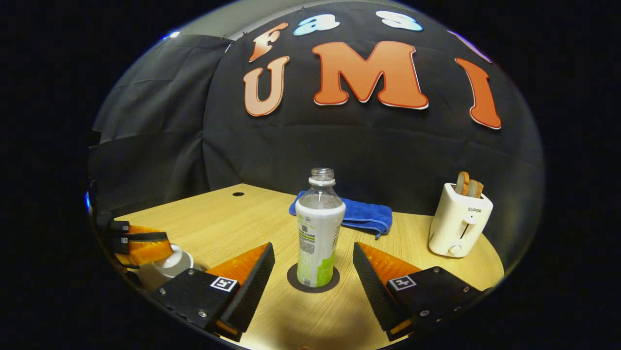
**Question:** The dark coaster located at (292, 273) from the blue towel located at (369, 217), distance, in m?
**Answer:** 0.244m

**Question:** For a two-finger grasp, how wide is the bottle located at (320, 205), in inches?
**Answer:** 1.7in

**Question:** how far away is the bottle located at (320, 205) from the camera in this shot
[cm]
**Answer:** 14.6cm

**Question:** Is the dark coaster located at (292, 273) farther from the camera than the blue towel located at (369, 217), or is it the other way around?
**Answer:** the blue towel

